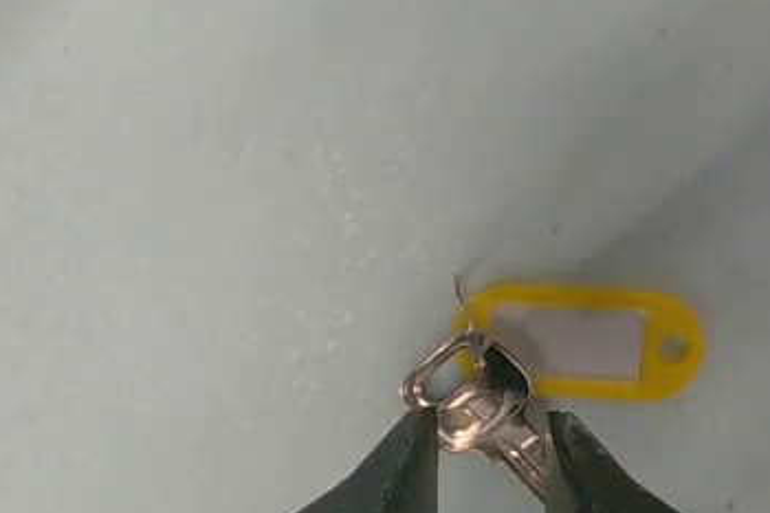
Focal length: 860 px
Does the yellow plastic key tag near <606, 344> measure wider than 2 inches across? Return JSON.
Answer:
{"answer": false}
